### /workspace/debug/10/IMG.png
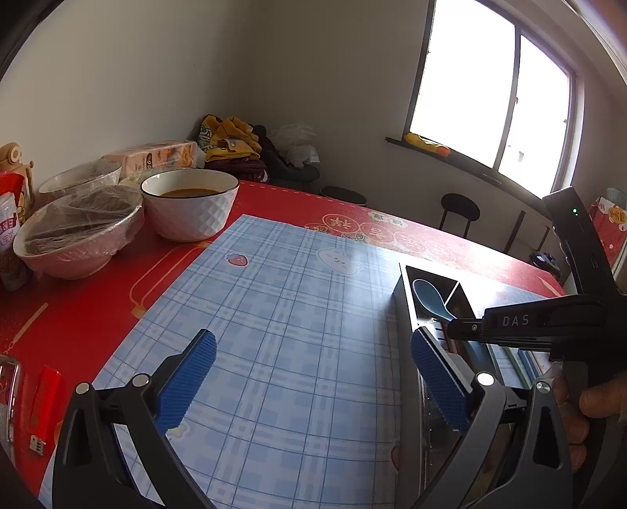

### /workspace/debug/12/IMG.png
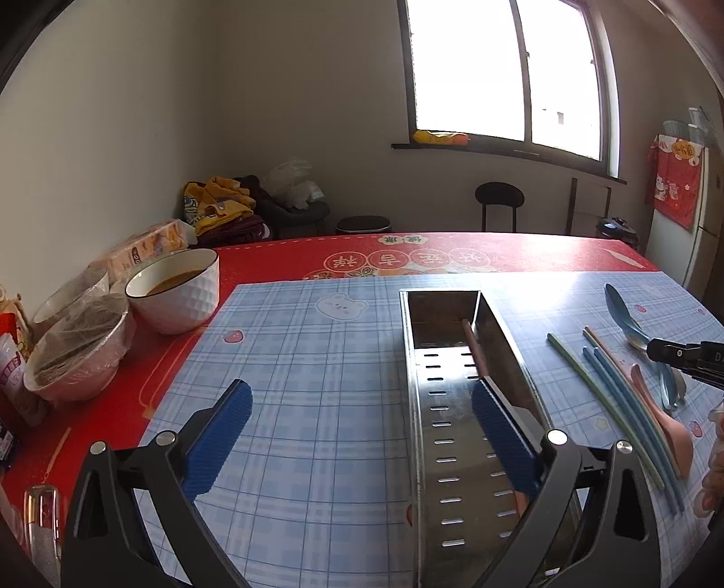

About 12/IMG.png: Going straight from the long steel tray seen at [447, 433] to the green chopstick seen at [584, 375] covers 16.0 cm.
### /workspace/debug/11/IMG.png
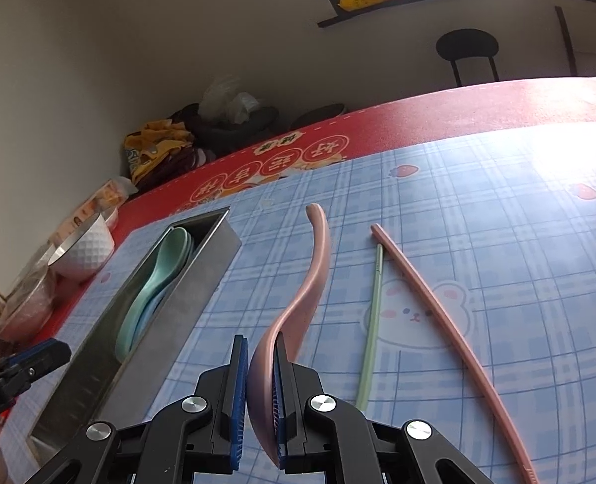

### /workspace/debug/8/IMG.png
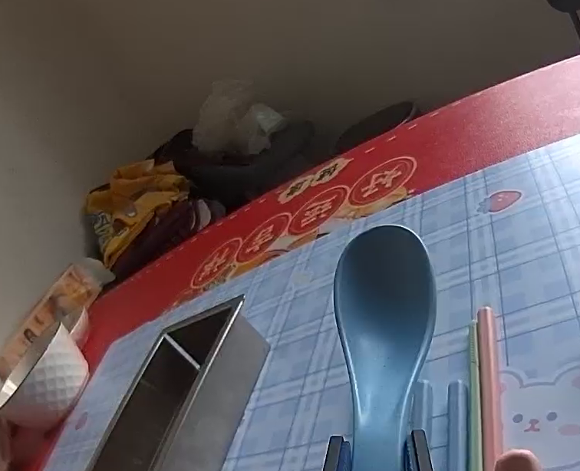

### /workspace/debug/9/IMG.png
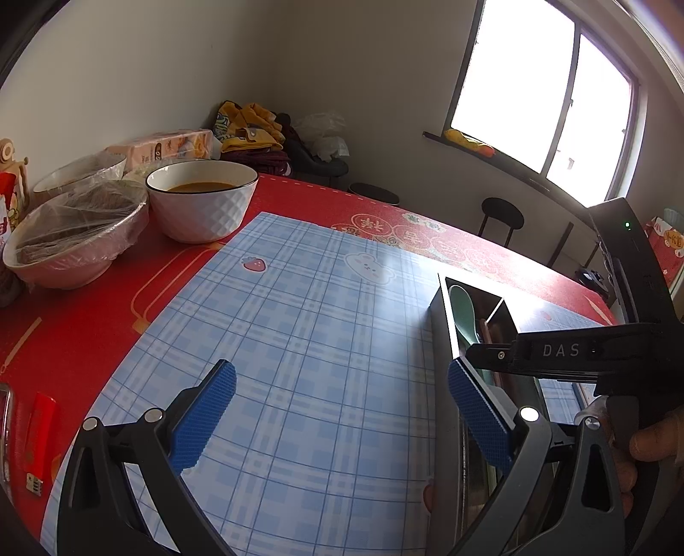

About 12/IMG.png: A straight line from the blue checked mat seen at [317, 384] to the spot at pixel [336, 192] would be 110.7 cm long.
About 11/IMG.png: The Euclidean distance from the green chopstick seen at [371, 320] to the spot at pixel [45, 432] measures 28.0 cm.
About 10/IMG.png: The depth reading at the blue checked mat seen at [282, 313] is 23.0 cm.
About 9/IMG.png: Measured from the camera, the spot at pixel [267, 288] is 24.9 cm away.
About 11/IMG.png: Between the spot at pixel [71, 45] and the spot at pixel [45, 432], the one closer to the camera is the spot at pixel [45, 432].
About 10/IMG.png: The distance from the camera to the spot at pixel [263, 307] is 23.2 cm.
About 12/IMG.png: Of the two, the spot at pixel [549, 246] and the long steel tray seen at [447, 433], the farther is the spot at pixel [549, 246].
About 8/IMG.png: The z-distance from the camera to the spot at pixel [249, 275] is 44.4 cm.
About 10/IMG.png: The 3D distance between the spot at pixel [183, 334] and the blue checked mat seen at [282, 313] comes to 9.7 cm.
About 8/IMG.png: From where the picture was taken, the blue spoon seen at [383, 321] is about 15.0 cm away.
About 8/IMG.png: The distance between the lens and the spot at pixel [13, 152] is 101.4 cm.
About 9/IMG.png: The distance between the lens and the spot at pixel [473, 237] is 53.7 cm.
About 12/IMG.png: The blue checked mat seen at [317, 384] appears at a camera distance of 23.8 cm.
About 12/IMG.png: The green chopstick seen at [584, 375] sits 20.2 cm from the camera.
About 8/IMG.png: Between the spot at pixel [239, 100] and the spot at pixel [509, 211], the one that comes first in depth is the spot at pixel [509, 211].
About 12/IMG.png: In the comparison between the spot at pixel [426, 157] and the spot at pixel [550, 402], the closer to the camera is the spot at pixel [550, 402].
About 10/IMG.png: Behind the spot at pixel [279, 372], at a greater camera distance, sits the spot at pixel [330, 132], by 92.5 cm.
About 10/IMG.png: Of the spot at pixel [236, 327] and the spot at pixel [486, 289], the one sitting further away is the spot at pixel [486, 289].
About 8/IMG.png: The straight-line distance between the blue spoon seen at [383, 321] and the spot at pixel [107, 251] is 89.4 cm.
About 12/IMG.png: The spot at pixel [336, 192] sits 118.8 cm from the camera.
